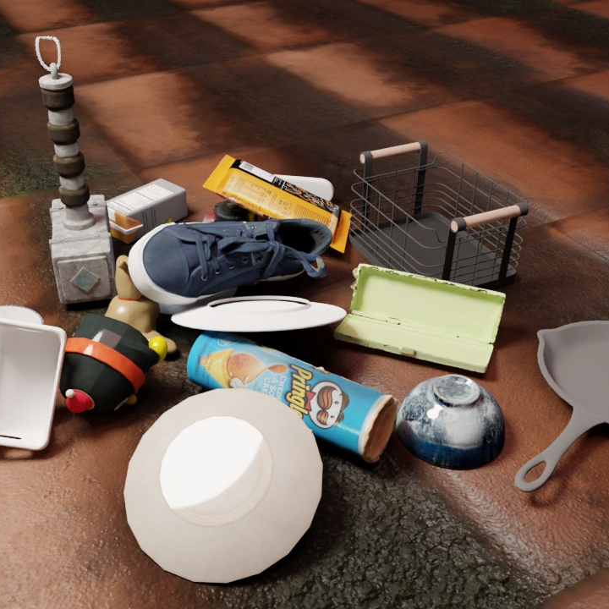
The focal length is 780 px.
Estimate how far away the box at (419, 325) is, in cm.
95.7
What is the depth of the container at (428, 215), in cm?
108.3
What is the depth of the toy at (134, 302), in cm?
95.6
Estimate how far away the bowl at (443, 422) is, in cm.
81.2
